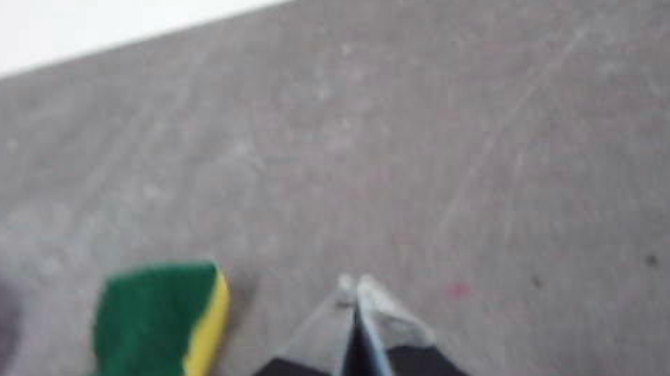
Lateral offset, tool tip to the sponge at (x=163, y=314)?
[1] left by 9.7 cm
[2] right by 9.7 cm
[1]
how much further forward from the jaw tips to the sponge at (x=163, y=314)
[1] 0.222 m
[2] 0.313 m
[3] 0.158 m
[3]
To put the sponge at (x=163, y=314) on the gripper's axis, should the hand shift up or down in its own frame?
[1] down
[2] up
[1]
